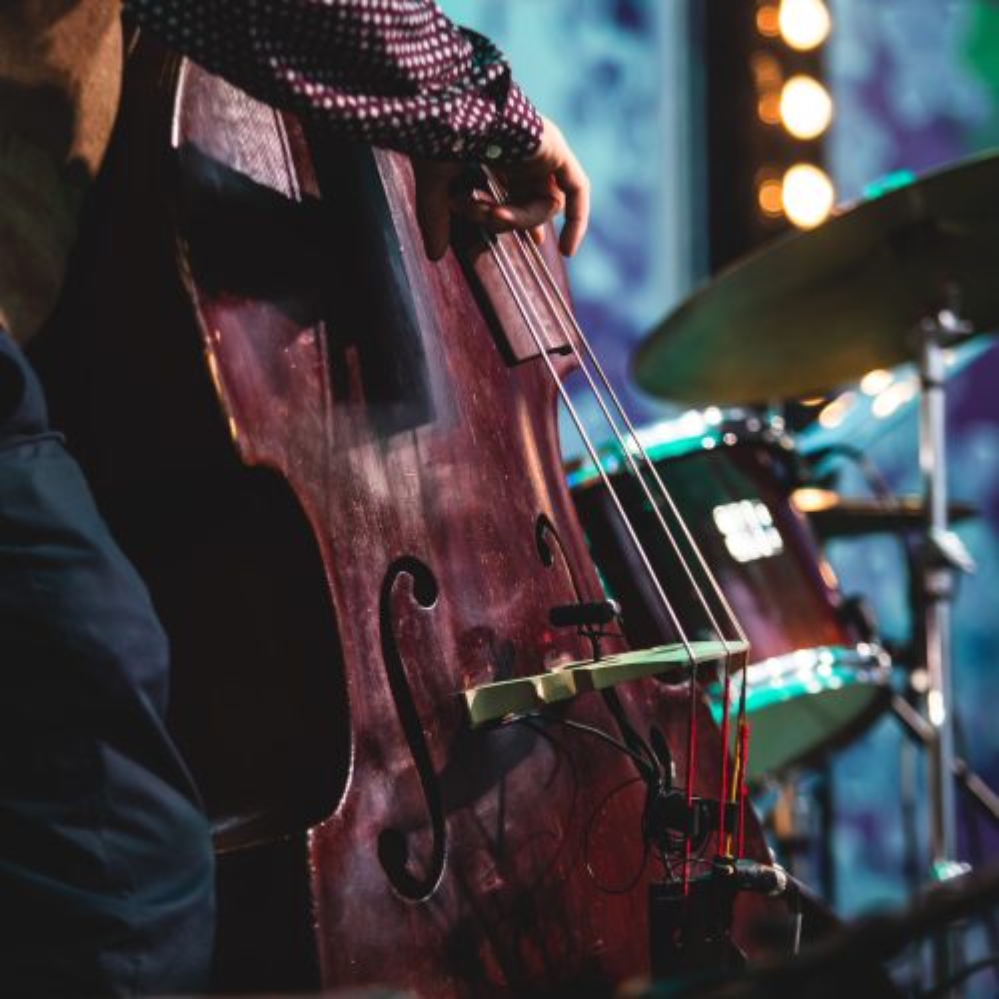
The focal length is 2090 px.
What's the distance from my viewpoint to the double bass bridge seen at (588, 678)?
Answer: 1.69 metres.
